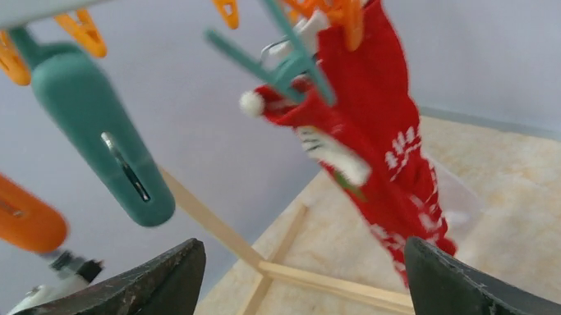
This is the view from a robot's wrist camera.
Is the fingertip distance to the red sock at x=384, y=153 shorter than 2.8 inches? no
